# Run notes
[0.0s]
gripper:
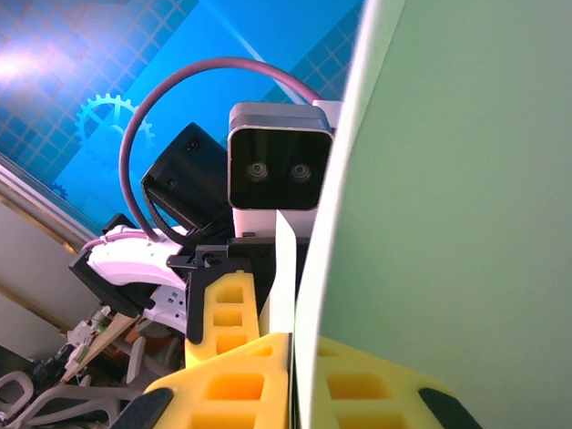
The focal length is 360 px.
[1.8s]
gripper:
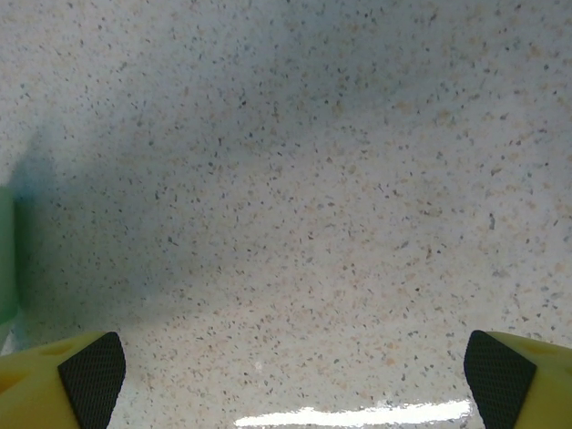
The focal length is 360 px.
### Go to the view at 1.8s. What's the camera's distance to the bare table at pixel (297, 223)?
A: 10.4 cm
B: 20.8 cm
B

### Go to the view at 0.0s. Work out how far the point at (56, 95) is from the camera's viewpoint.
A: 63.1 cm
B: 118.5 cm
A

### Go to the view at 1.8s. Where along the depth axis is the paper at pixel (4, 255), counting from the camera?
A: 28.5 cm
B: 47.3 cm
A

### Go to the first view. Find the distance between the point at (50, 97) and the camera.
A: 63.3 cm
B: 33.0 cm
A

